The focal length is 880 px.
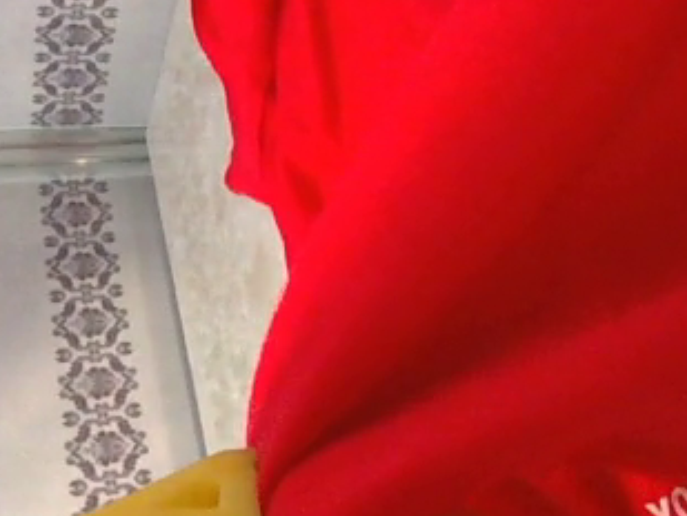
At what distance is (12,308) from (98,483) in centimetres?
18.1

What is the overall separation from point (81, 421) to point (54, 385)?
4.1cm

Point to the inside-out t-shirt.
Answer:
(590,70)

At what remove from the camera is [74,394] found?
2.558 feet

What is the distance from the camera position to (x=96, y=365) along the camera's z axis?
79.8cm

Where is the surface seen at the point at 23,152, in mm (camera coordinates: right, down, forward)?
(-323, -106, 852)

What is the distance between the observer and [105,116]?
2.836 ft

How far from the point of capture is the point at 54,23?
731mm

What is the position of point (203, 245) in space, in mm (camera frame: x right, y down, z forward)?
(-109, -10, 675)

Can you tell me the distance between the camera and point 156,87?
77.9cm

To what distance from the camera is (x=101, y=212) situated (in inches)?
34.33

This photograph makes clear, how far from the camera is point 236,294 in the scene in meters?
0.601

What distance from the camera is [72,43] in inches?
29.89
